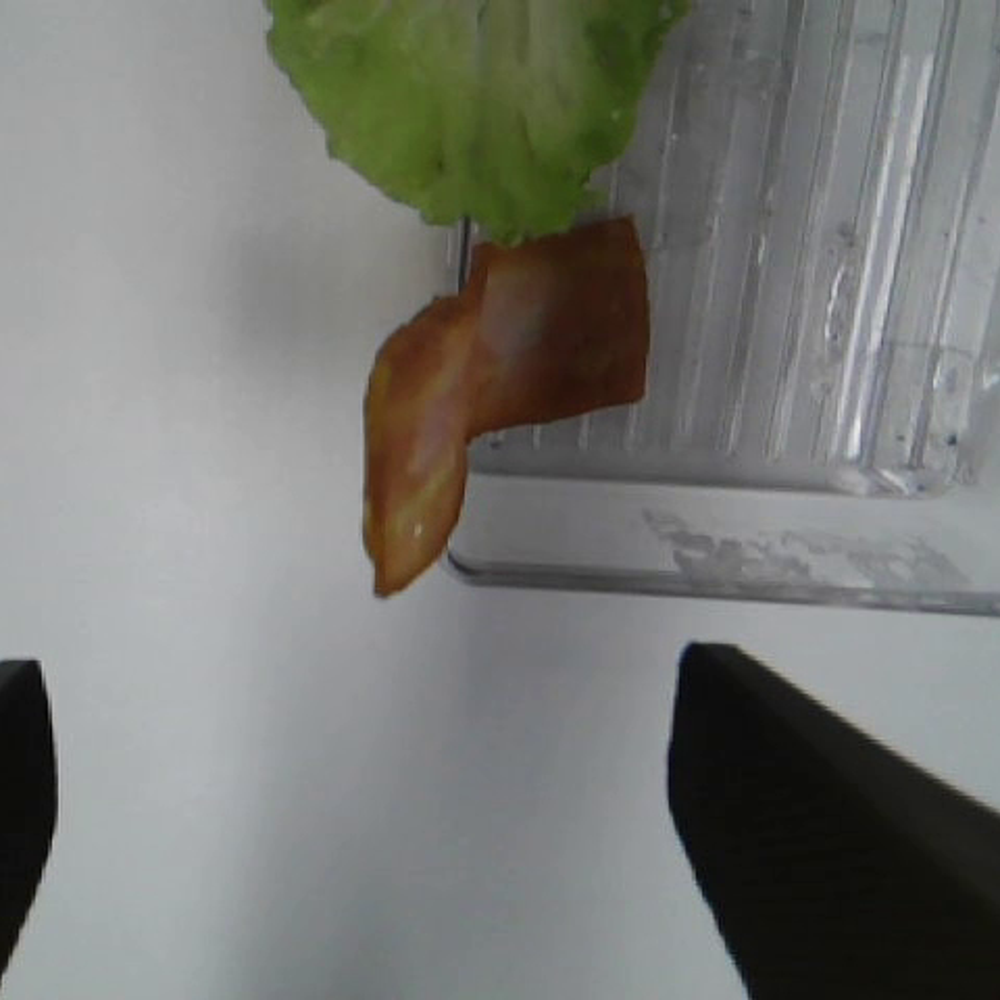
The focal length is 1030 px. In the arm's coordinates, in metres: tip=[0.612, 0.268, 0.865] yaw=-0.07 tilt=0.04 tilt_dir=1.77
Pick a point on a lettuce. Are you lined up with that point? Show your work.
Lettuce: pixel (473, 94)
Going straight down, the gripper lands at: (353, 568)
Error right in the picture: about 0.020 m
Error up in the picture: about 0.071 m
Picture right, in the arm's axes = (cos(yaw), sin(yaw)) = (cos(-0.07), sin(-0.07)) = (0.998, -0.070)
Picture up, in the arm's axes = (-sin(yaw), cos(yaw)) = (0.070, 0.998)
Move = error right * picture right + error up * picture up = 0.020 * (0.998, -0.070) + 0.071 * (0.070, 0.998) = (0.025, 0.069) m
Target = tip + move = (0.612, 0.268) + (0.025, 0.069) = (0.637, 0.337) m
Length of the move = sqrt(0.025^2 + 0.069^2) = 0.073 m
Lined up (within 0.02 m)? 0.073 >= 0.02, so no
